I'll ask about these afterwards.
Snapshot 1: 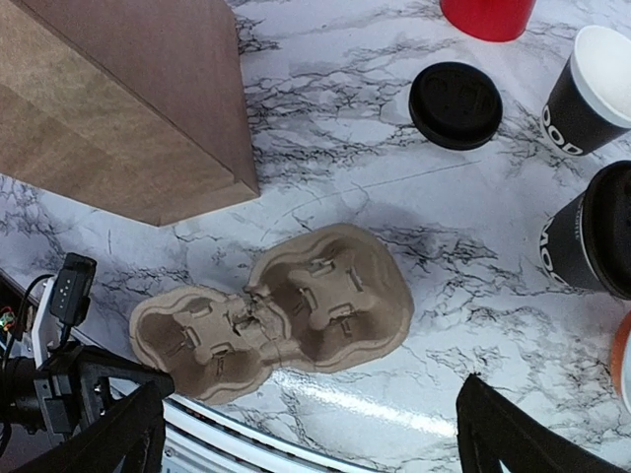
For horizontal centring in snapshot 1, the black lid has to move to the left.
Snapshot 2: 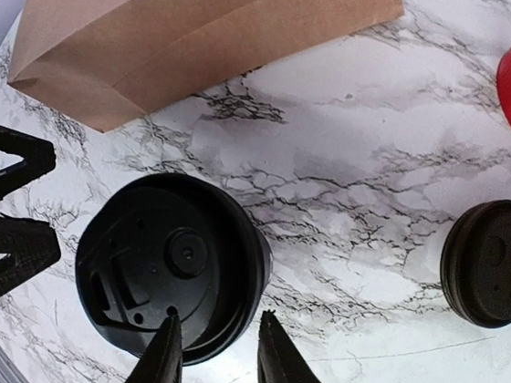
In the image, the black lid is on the left.
